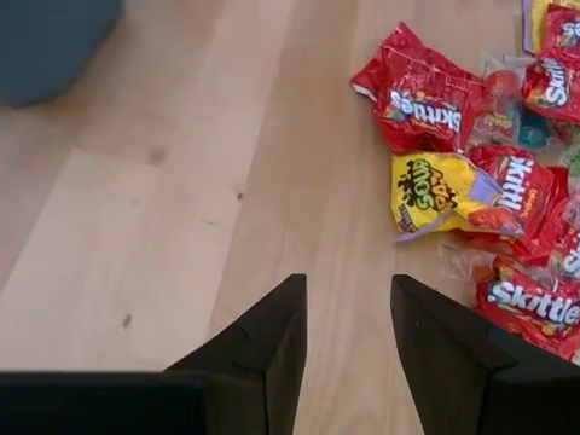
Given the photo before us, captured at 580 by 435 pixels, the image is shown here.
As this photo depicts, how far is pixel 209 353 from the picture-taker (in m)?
0.064

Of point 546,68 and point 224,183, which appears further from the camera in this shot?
point 546,68

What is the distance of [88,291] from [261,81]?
159 millimetres

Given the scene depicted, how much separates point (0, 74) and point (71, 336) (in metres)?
0.125

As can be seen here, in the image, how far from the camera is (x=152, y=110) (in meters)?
0.235

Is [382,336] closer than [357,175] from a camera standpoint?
Yes

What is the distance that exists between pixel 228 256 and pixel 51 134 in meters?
0.116

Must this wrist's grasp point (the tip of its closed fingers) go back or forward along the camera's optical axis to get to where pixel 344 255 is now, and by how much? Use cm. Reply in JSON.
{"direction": "forward", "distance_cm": 11.1}

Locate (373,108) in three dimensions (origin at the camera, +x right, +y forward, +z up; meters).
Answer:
(0.054, 0.248, 0.070)

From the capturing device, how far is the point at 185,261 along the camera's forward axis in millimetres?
205

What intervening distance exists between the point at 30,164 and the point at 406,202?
20.2 centimetres

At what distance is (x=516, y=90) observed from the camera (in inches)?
10.48

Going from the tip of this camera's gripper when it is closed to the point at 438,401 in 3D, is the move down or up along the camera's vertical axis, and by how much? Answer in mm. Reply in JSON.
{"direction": "down", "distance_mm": 18}

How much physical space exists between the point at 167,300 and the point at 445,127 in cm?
19.3

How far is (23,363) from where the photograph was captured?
0.581ft

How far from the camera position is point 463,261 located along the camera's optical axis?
0.227 metres

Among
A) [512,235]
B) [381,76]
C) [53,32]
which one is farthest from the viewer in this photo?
[381,76]

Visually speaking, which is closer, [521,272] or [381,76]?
[521,272]

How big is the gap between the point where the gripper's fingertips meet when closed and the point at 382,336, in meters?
0.110

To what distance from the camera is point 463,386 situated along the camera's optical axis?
6.6 centimetres

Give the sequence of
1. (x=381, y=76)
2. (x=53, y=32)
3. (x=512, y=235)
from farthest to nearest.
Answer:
(x=381, y=76), (x=512, y=235), (x=53, y=32)

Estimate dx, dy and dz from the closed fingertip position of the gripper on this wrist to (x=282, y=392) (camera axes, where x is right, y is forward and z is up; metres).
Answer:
(-0.021, -0.037, -0.012)

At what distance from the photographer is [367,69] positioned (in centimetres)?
26.5

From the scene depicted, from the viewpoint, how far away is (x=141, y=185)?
0.217m

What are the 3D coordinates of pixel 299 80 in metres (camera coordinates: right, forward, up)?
(0.006, 0.262, 0.091)

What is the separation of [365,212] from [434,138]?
66 mm

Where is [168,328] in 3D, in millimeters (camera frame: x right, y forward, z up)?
(-57, 191, -53)
